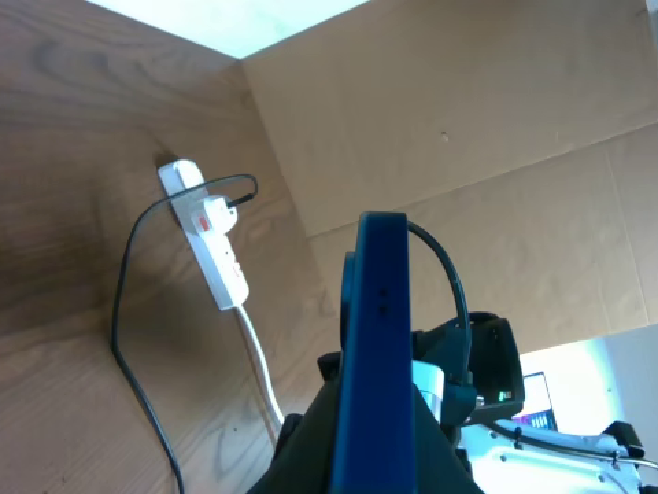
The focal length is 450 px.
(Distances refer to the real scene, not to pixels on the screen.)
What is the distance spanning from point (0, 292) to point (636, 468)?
0.556 metres

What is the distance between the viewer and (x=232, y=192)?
0.767 metres

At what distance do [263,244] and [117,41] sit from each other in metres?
0.372

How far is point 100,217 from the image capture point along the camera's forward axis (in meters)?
0.481

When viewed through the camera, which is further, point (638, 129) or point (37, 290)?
point (638, 129)

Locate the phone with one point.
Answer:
(379, 288)

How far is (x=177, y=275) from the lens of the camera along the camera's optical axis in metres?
0.566

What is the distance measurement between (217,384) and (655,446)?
4504 mm

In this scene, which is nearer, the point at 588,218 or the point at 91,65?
the point at 91,65

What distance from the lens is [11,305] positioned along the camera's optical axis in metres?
0.367

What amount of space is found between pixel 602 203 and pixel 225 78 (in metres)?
0.786

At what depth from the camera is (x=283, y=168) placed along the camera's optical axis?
996 mm

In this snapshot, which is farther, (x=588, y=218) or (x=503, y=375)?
(x=588, y=218)

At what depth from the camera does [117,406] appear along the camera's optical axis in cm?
42.6

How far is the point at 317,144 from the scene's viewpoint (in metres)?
0.963

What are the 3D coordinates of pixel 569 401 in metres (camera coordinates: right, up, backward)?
(2.085, -1.341, -3.650)

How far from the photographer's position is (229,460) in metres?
0.545

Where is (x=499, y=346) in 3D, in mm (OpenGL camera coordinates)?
(109, -63, -273)

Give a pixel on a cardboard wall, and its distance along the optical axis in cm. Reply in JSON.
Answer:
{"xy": [481, 151], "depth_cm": 87.7}
